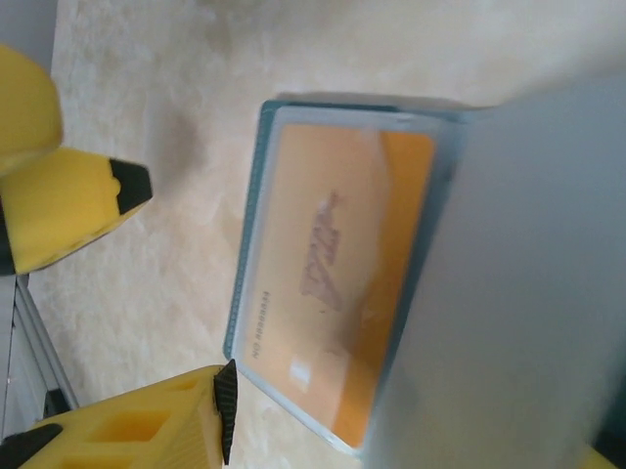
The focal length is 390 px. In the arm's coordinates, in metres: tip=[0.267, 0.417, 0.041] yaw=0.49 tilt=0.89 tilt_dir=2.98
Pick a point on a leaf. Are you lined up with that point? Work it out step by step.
Leaf: pixel (411, 435)
Where the gripper would land if lowered straight down: (356, 369)
Gap right in the image ≈ 0.021 m
Gap up in the image ≈ -0.008 m
Image right, in the arm's axes = (cos(yaw), sin(yaw)) = (cos(0.49), sin(0.49)) = (0.882, 0.471)
Image up, in the arm's axes = (-sin(yaw), cos(yaw)) = (-0.471, 0.882)
Move = gap right × image right + gap up × image up = 0.021 × (0.882, 0.471) + (-0.008) × (-0.471, 0.882) = (0.022, 0.003) m
Goal = tip + move = (0.267, 0.417) + (0.022, 0.003) = (0.289, 0.420) m
Distance to move = √(0.022² + 0.003²) = 0.022 m
Lined up (within 0.02 m)? 0.022 ≥ 0.02, so no
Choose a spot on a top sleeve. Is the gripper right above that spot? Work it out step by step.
Top sleeve: pixel (332, 274)
Where the gripper would land if lowered straight down: (356, 369)
Gap right in the image ≈ -0.009 m
Gap up in the image ≈ 0.026 m
Image right, in the arm's axes = (cos(yaw), sin(yaw)) = (cos(0.49), sin(0.49)) = (0.882, 0.471)
Image up, in the arm's axes = (-sin(yaw), cos(yaw)) = (-0.471, 0.882)
Move = gap right × image right + gap up × image up = -0.009 × (0.882, 0.471) + 0.026 × (-0.471, 0.882) = (-0.020, 0.019) m
Goal = tip + move = (0.267, 0.417) + (-0.020, 0.019) = (0.247, 0.436) m
Distance to move = √((-0.020)² + 0.019²) = 0.028 m
Lined up (within 0.02 m)? 0.028 ≥ 0.02, so no
